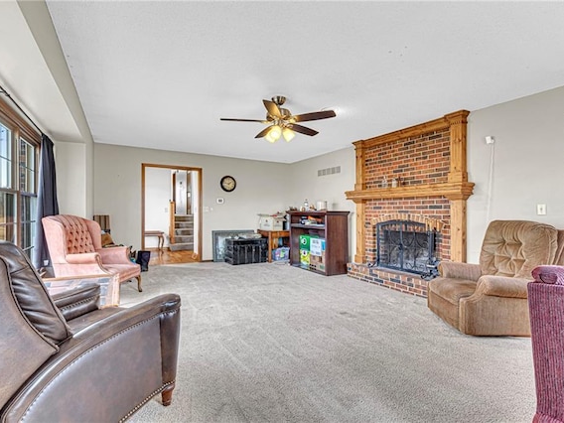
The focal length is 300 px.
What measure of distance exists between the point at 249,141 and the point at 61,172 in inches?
110

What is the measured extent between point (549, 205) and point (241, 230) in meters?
5.19

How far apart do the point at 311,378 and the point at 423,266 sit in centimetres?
308

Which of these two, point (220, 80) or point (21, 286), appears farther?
point (220, 80)

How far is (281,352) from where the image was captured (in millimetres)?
2281

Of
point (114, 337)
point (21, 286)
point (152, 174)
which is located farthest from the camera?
point (152, 174)

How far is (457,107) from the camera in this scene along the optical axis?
356 cm

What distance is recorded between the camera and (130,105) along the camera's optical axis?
3455mm

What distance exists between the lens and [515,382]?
1.90 m

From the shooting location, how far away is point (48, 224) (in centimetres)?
315

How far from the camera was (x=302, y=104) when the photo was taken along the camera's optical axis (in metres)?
3.41

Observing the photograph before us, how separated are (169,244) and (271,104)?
22.2 ft

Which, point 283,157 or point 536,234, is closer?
point 536,234

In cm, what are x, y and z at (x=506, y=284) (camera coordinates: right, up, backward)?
(188, -61, -253)

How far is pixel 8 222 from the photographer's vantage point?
9.31 ft

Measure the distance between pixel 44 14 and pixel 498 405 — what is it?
11.3 ft

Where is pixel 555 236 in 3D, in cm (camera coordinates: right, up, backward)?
(239, -22, -266)

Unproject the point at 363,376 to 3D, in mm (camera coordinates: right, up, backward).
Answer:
(529, -1070, -1945)

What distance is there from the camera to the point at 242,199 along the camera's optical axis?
681 cm

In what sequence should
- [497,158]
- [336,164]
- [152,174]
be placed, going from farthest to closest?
[152,174], [336,164], [497,158]

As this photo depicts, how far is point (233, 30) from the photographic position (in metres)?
2.01

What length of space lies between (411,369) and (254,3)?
99.5 inches

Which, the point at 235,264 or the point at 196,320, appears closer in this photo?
the point at 196,320
